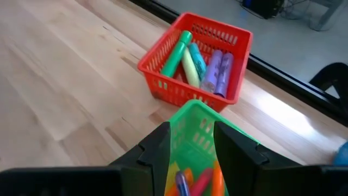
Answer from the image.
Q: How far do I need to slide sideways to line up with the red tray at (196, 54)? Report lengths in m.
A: right 0.018 metres
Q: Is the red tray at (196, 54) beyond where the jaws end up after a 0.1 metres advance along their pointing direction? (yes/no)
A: yes
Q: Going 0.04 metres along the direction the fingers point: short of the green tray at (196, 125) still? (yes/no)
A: yes
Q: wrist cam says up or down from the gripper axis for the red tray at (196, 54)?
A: up
